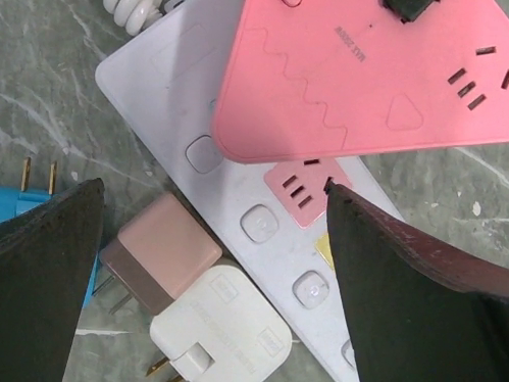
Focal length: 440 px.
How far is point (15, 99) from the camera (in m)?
0.217
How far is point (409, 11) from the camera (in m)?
0.156
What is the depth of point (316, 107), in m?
0.166
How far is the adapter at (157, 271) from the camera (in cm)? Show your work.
Real size ≈ 4.1 cm
Endpoints: (120, 230), (179, 295)
Size in pixels = √((179 - 120)² + (295 - 230)²) = 88 px
Distance = focal length × real size / size in pixels = 440 × 4.1 / 88 = 20.5 cm
